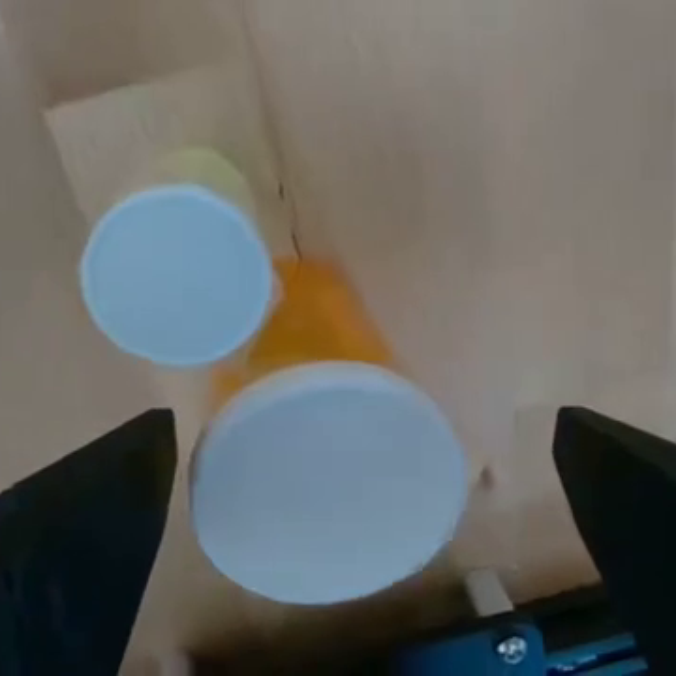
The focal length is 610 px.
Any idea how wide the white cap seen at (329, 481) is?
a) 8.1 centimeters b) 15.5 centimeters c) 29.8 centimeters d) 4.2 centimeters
d)
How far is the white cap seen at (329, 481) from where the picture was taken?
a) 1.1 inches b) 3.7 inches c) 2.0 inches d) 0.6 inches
b)
